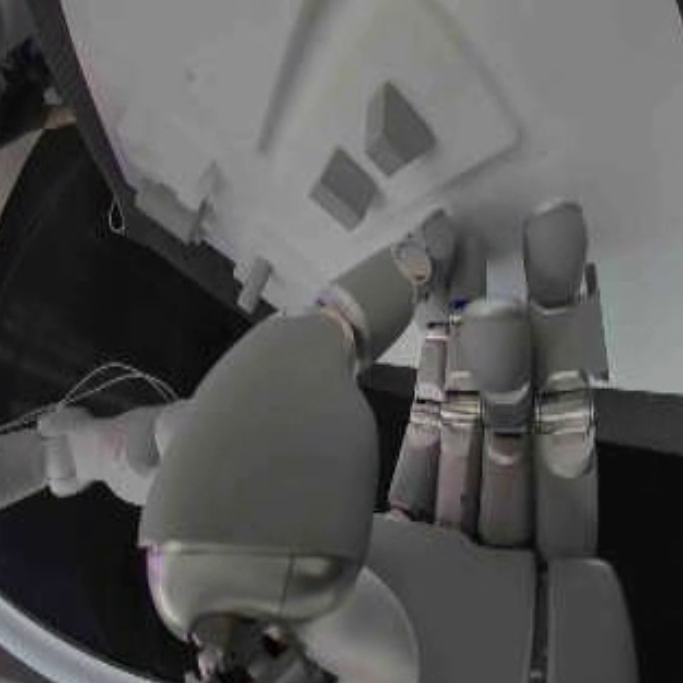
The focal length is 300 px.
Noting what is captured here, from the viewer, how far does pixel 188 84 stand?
11.5 cm

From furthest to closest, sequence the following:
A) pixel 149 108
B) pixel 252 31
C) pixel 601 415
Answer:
pixel 601 415 → pixel 149 108 → pixel 252 31

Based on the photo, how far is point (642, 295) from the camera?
82 mm

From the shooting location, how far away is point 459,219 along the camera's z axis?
0.377ft

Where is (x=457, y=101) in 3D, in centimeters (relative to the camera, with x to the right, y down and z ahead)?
(3.0, -5.3, 6.8)

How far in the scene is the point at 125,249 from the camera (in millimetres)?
705

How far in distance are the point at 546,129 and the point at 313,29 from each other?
76 mm

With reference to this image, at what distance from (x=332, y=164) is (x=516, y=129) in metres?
0.064

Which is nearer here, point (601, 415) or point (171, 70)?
point (171, 70)

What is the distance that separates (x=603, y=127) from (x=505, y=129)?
0.095ft

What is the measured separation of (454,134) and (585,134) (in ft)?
0.128

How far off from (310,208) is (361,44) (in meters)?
0.097

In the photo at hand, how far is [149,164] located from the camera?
19.6 cm

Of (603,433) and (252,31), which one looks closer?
(252,31)

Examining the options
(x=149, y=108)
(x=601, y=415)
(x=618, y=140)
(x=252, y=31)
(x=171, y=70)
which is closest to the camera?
(x=618, y=140)

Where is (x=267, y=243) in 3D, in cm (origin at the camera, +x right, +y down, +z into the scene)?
(-6.2, -6.4, 24.0)

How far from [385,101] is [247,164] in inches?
4.44

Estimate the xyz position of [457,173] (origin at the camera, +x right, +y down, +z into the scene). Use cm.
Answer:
(3.7, -4.5, 8.9)

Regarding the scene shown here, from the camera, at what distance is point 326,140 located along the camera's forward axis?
0.363 feet

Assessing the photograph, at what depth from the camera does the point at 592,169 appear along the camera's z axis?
64mm

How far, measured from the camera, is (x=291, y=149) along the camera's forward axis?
0.130 m

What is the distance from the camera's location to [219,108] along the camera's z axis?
0.123m
